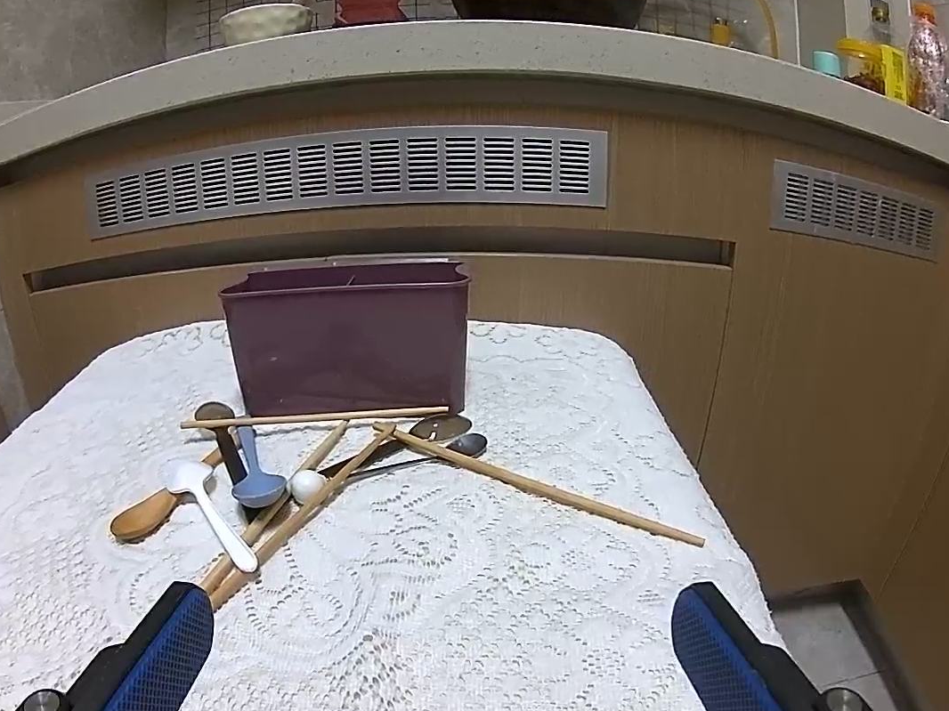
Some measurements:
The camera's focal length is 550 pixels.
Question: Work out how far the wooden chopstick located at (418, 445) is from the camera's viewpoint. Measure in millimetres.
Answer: Roughly 376 mm.

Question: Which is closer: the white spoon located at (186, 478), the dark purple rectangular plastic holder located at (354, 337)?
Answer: The white spoon.

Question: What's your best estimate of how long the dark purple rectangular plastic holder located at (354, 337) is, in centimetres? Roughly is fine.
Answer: Roughly 18 cm.

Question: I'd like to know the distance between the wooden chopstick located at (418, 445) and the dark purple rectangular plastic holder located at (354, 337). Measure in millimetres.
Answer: Roughly 93 mm.

